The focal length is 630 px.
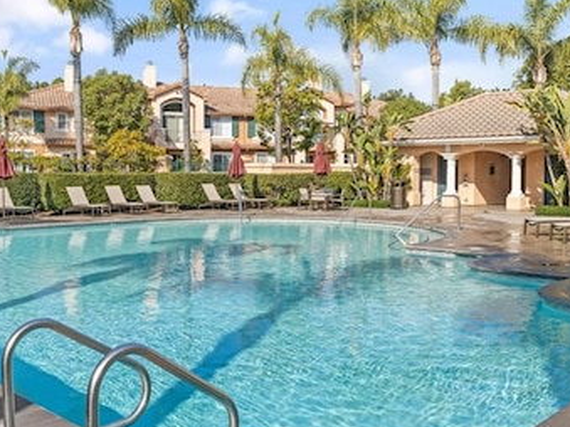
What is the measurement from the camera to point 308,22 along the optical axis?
3196 centimetres

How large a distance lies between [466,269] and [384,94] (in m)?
64.7

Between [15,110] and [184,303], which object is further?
[15,110]

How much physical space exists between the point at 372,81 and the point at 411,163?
28.1 metres

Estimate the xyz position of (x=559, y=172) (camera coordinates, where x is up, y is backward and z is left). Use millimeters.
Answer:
(1744, -27010, -11389)

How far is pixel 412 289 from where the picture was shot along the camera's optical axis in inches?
441

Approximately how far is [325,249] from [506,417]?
35.8 ft

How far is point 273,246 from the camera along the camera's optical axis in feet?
56.0

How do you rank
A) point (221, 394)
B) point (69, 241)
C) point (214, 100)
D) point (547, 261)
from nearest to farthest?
1. point (221, 394)
2. point (547, 261)
3. point (69, 241)
4. point (214, 100)

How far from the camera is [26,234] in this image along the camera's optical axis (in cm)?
1870

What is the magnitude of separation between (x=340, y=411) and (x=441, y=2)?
32.6 meters

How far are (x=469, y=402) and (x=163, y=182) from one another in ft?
70.9

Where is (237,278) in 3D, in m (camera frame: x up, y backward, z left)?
(-1.26, -12.29, 0.94)

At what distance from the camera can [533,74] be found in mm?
37221

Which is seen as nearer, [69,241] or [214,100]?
[69,241]

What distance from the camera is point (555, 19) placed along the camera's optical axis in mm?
34146

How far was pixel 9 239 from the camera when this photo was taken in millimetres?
17639

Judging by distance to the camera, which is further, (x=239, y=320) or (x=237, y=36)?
(x=237, y=36)

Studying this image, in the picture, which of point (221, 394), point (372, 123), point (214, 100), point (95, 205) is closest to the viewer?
point (221, 394)

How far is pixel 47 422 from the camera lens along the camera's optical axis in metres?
4.28

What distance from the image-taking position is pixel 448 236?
17.7 meters

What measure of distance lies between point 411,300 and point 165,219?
1385 cm

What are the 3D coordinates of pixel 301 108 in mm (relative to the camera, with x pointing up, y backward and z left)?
(6768, -40243, -1021)
